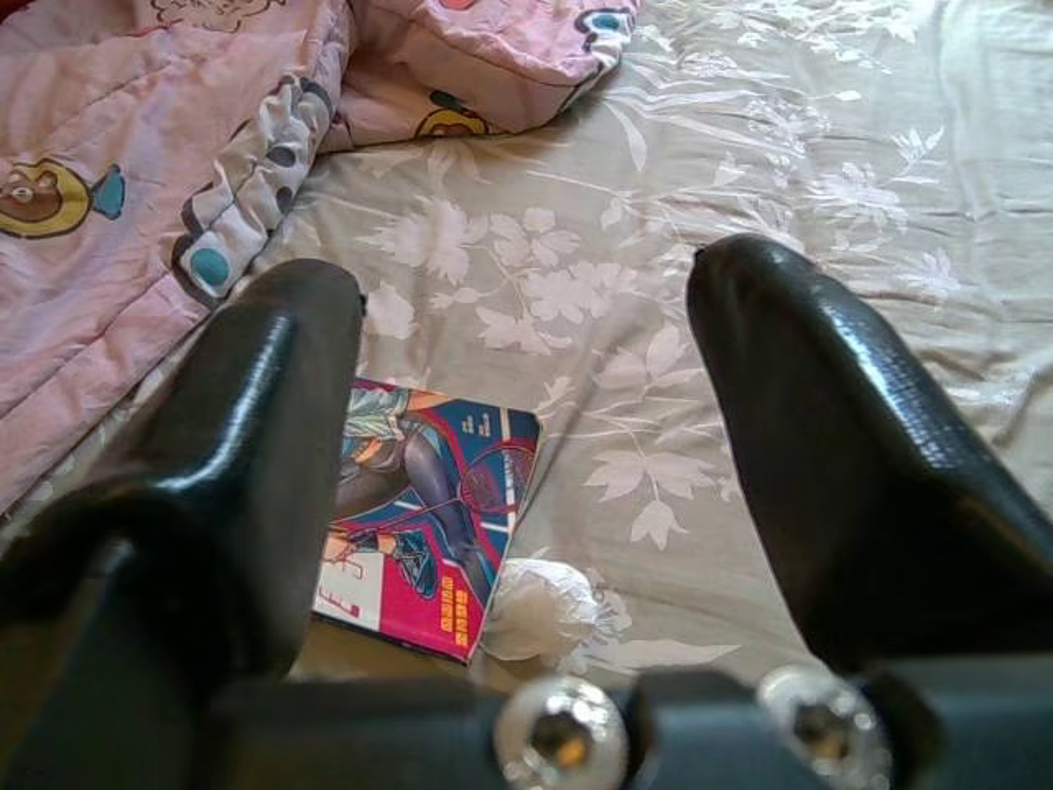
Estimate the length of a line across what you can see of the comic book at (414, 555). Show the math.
Physical size ≈ 15.1 cm
Edges: (397, 640), (448, 399)
Apparent size = √((448 - 397)² + (640 - 399)²) = 246 px
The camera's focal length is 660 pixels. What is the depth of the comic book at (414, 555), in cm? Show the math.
Depth = focal length × physical size / apparent size = 660 × 15.1 / 246 = 40.5 cm
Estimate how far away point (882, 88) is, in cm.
68.8
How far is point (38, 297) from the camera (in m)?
0.460
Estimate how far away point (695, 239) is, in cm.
55.0
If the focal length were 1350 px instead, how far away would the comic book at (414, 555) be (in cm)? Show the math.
Depth = focal length × physical size / apparent size = 1350 × 15.1 / 246 = 82.9 cm
